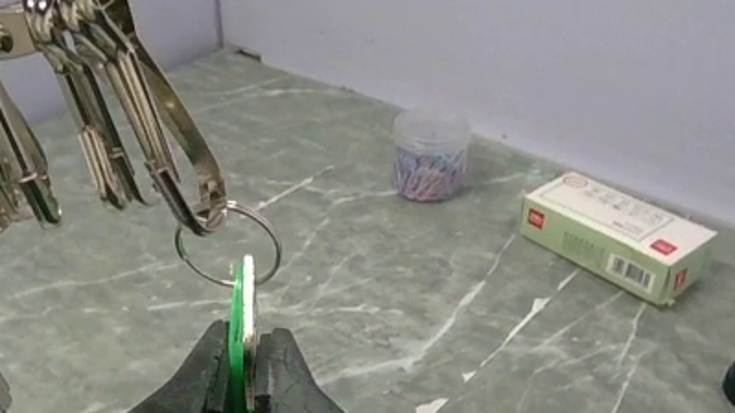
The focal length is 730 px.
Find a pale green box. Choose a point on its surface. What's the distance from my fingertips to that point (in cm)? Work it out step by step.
Where the fingertips would meet: pixel (265, 337), depth ≈ 14.9 cm
Pale green box: pixel (645, 249), depth ≈ 45.1 cm
Forward = object depth − fingertip depth = 45.1 − 14.9 = 30.2 cm
Right of the fingertips ≈ 23.1 cm
Down from the fingertips ≈ -2.0 cm
Distance = √(forward² + right² + down²) = √(30.2² + 23.1² + (-2.0)²) = 38.1 cm
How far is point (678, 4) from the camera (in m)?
0.510
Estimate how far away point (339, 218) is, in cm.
56.2
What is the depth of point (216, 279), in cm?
50.9
